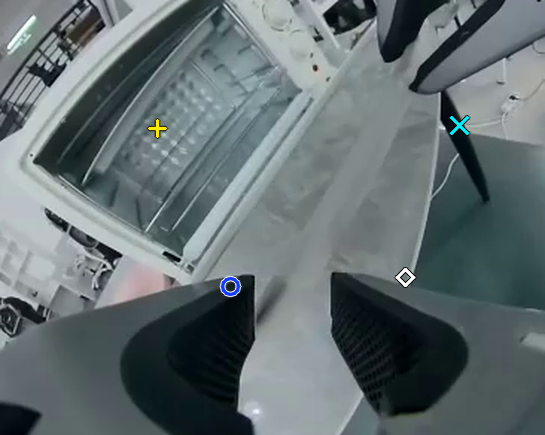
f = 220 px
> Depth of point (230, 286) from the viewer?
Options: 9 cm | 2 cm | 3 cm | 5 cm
9 cm
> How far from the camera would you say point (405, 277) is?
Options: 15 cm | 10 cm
15 cm
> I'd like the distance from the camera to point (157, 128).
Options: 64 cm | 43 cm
43 cm
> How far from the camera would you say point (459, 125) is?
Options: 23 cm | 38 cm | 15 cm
38 cm
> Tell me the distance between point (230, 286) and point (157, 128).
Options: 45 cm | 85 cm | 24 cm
45 cm
